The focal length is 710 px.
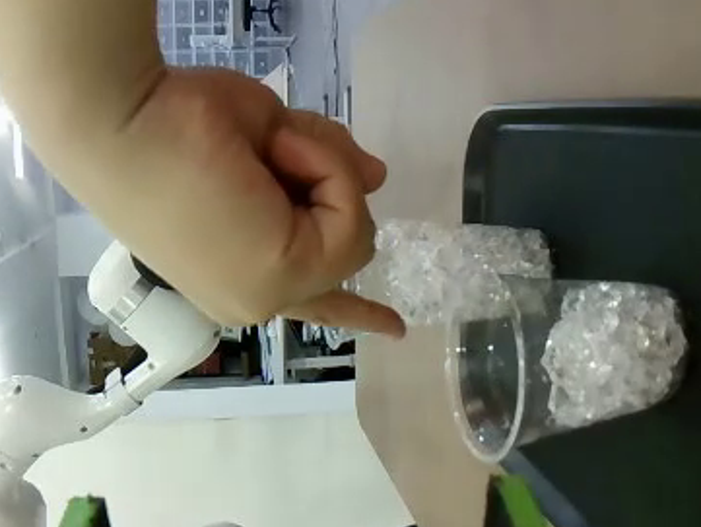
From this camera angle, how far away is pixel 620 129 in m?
0.409

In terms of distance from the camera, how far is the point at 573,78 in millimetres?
475

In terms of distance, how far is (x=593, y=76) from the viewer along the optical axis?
0.445 metres

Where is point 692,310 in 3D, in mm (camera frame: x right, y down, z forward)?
(183, 23, 349)

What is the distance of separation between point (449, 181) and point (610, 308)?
462 millimetres

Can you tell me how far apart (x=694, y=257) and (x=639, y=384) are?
0.082 metres

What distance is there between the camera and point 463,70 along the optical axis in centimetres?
69.9

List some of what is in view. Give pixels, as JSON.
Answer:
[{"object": "shorter cup", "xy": [573, 360]}]

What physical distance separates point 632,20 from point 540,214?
0.185 meters

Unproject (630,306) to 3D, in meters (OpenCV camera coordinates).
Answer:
(0.133, 0.019, 0.318)

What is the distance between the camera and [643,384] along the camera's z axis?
31.1 centimetres

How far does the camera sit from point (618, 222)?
426mm

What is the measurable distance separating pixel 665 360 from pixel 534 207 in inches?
9.67

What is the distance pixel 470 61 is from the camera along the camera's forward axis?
0.675m

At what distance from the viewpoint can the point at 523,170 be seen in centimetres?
54.9
